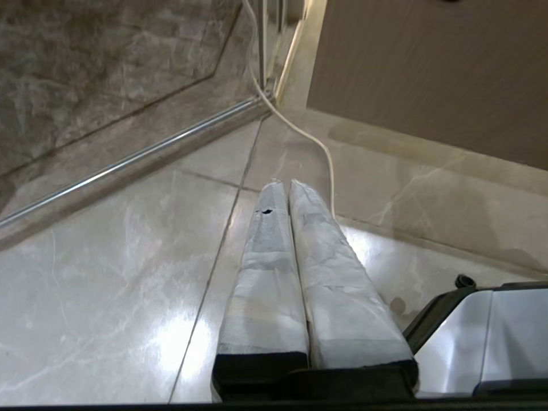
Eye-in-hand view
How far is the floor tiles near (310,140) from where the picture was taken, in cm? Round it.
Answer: 70
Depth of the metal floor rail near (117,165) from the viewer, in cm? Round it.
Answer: 62
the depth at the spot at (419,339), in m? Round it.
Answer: 0.39
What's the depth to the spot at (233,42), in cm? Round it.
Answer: 73
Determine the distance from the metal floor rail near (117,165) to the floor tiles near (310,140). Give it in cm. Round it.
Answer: 35
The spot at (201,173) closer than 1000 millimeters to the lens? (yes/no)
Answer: yes
